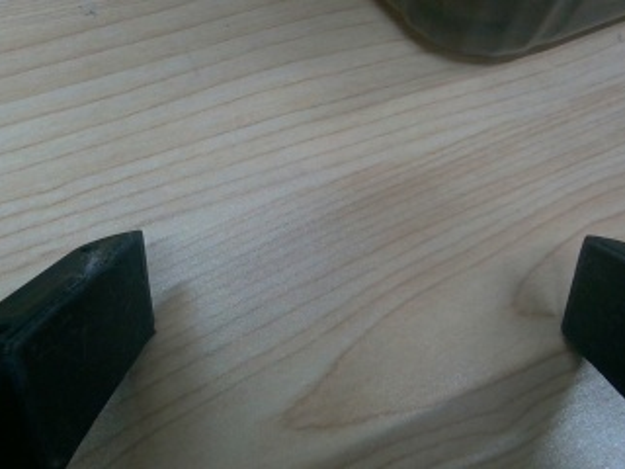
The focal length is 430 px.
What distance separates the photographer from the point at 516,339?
3.78 inches

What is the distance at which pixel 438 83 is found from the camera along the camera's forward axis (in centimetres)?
12.8

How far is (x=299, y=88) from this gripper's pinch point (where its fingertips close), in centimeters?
5.5

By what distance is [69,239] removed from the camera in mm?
107

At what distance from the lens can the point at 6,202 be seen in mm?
111

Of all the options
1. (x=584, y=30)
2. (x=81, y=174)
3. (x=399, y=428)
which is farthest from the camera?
(x=584, y=30)

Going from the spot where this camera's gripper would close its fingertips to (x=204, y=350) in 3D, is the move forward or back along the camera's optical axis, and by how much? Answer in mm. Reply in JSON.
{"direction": "back", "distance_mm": 18}

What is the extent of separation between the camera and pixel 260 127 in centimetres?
12.1

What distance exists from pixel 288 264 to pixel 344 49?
0.243ft

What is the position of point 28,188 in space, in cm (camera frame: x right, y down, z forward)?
(-7.5, -1.2, 11.3)

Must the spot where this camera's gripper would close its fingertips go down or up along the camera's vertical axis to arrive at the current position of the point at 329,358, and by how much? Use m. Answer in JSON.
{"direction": "down", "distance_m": 0.020}

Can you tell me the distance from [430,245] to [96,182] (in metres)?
0.089

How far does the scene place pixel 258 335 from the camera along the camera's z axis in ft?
0.317

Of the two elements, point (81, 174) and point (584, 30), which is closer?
point (81, 174)

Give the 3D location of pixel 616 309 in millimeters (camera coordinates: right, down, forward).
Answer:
(50, 12, 69)

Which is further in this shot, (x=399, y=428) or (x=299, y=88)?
(x=299, y=88)

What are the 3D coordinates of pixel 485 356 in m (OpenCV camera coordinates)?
(0.039, 0.027, 0.094)

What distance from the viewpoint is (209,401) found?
91 millimetres

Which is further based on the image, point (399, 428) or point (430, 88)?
point (430, 88)

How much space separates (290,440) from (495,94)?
0.362 feet

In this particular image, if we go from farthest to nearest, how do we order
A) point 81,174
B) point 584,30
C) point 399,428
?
point 584,30 > point 81,174 > point 399,428

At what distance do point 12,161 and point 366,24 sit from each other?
11.3 cm

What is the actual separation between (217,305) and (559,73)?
0.404 feet

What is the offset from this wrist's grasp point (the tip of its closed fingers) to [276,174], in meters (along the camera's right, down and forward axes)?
(-0.021, -0.024, 0.001)

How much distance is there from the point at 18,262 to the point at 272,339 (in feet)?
0.215

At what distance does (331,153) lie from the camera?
0.385 feet

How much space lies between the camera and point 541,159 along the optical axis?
116mm
